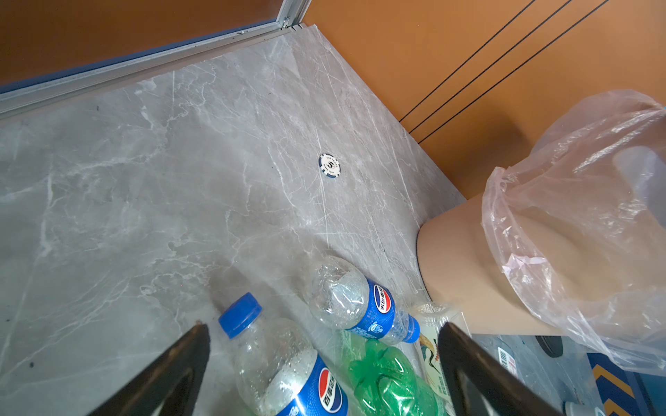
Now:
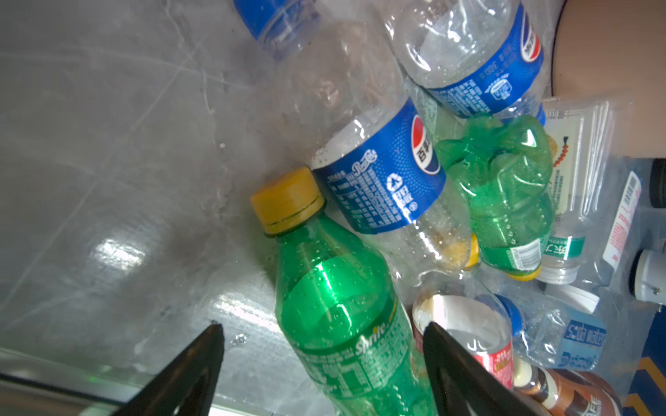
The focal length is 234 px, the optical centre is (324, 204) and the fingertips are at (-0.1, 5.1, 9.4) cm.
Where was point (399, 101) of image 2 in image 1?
[308, 369]
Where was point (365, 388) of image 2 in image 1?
out of view
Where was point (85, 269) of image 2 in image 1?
out of view
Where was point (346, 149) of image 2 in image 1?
[278, 408]
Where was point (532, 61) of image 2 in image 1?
[387, 312]
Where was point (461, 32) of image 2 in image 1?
[344, 308]
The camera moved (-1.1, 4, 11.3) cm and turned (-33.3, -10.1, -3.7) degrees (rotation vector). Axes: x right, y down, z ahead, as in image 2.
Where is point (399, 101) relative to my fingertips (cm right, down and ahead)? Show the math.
Same point in image 1: (308, 369)
Lens distortion: small, but non-square pixels can throw off triangulation
Estimated depth: about 9.7 cm
Right of the camera: about 3.1 cm
Down from the camera: about -4.0 cm
Offset = (right, down, depth) - fingertips = (3.1, -4.0, 9.7) - (-0.1, 5.1, 9.4) = (3.2, -9.1, 0.3) cm
Between the fingers? no
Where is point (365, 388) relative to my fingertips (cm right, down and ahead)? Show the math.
Same point in image 1: out of view, so can't triangulate
Estimated depth: about 9.8 cm
Right of the camera: about 1.7 cm
Down from the camera: about 7.3 cm
Offset = (right, down, depth) - fingertips = (1.7, 7.3, 9.8) - (-0.1, 5.1, 9.4) = (1.8, 2.2, 0.4) cm
Between the fingers? no
